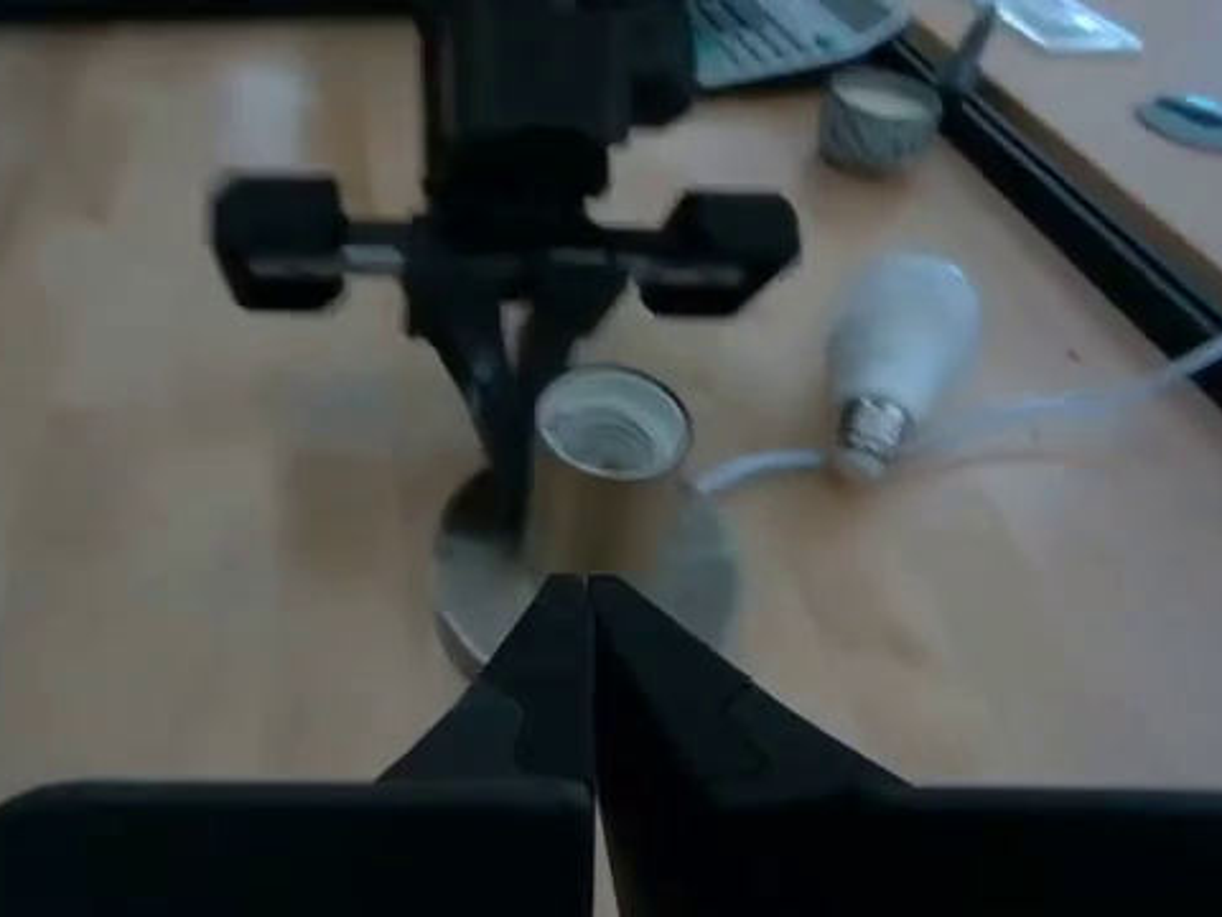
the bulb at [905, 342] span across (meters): 0.05
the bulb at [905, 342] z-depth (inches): 11
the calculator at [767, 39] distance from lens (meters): 0.52
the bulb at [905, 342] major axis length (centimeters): 7
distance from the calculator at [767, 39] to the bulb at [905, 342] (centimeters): 33
